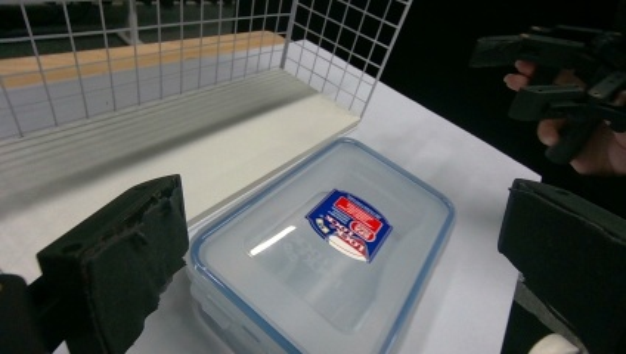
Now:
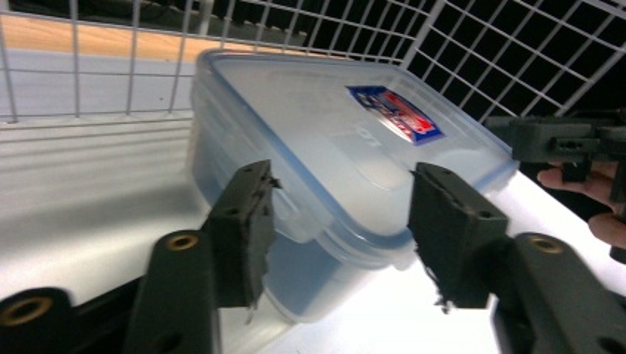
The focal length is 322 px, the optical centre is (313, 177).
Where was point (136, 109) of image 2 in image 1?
[92, 114]
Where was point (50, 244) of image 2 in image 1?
[69, 191]
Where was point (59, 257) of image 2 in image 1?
[76, 196]
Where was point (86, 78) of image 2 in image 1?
[52, 101]
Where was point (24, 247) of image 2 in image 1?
[57, 194]
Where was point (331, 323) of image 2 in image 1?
hidden
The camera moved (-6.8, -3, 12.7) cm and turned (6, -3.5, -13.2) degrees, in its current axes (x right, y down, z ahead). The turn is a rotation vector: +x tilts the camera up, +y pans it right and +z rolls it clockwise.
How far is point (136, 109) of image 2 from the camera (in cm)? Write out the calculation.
Match in image 1: (92, 114)
Lens distortion: small
With the camera's turn undone = (92, 114) rotated by (-6, 3.5, 13.2) degrees = (139, 106)
Disparity in x = 139 − 136 = 3 px, too small to triangulate
Depth by eye ≈ 20.4 cm
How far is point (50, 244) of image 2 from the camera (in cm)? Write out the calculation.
Match in image 1: (69, 191)
Lens distortion: small
With the camera's turn undone = (69, 191) rotated by (-6, 3.5, 13.2) degrees = (98, 172)
Disparity in y = 172 − 244 = -72 px
Pixels from centre = 172 − 177 = -5 px
Depth = (focal length × move down − pixels from centre × move ahead) / disparity = (322 × (-3) − (-5) × 12.7) / (-72) = (-966 − (-63.5)) / (-72) = -902.5 / (-72) = 12.5 cm
